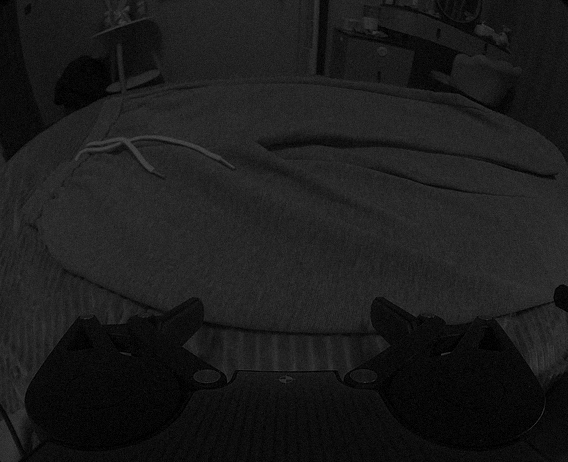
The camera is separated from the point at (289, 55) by 159.5 cm.
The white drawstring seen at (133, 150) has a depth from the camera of 29.4 cm.
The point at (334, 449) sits 3.9 cm from the camera.
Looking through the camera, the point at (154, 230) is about 23.3 cm away.
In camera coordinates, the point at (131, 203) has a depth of 24.9 cm.
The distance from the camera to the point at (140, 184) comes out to 27.1 cm.
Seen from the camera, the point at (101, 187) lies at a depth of 25.2 cm.
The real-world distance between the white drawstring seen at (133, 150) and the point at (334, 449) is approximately 36.3 cm.
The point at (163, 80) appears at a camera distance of 156.6 cm.
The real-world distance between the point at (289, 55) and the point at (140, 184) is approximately 182.2 cm.
